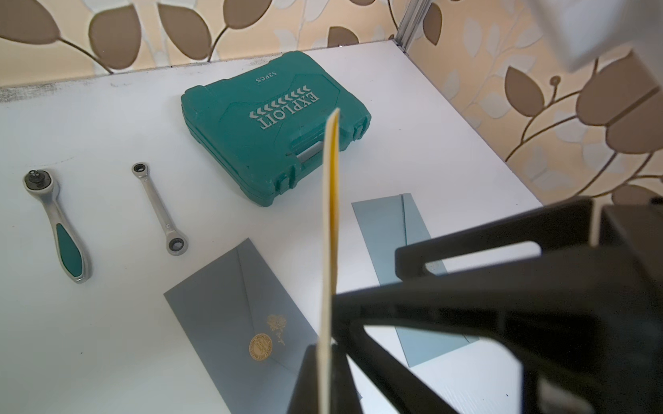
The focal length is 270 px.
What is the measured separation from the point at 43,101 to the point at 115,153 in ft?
0.45

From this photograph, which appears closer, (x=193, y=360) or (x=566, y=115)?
(x=193, y=360)

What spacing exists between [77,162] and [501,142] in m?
0.79

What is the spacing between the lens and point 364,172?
0.45 metres

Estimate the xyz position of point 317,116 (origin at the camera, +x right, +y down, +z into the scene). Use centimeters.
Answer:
(-2.3, -13.1, 41.4)

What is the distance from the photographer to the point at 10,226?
290 mm

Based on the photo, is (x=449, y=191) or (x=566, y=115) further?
(x=566, y=115)

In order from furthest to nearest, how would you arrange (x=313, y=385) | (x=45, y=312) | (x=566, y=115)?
(x=566, y=115), (x=45, y=312), (x=313, y=385)

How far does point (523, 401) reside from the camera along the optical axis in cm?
7.9

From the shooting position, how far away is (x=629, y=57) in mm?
438

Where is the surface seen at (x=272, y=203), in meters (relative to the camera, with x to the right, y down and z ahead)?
(-0.083, -0.005, 0.368)

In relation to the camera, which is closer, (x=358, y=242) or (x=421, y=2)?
(x=358, y=242)

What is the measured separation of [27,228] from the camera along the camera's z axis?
11.53 inches

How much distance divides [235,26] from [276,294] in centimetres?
46.7

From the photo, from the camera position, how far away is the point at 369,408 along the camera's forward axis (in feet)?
0.95

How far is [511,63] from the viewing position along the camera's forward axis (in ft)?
1.88

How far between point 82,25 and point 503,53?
759 mm

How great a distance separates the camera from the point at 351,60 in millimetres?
613

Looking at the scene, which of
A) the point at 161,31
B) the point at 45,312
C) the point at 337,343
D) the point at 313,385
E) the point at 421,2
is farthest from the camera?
the point at 421,2

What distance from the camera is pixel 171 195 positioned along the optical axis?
0.35m

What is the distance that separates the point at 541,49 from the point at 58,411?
0.84 meters

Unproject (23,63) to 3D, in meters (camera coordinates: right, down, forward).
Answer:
(-0.449, -0.195, 0.378)

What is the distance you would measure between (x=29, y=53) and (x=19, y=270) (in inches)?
12.04
